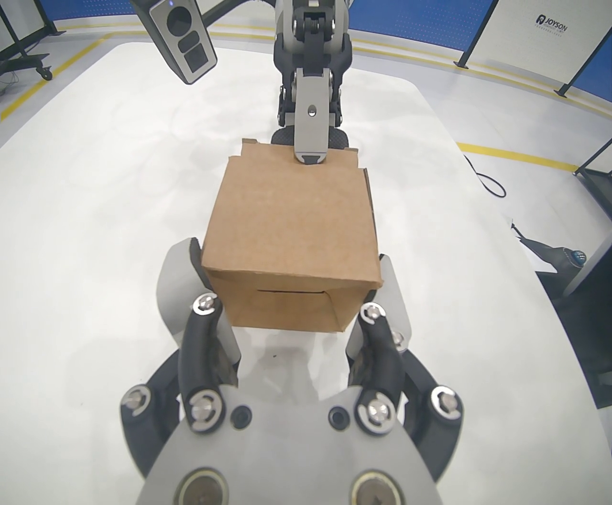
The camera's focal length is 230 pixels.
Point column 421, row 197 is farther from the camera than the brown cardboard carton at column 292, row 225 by 6.1 inches.
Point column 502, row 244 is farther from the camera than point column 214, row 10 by 3.0 inches.
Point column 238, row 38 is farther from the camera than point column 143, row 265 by 77.0 inches.
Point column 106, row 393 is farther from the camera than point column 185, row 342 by 2.2 inches.
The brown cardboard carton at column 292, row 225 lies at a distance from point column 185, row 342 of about 2.5 inches.
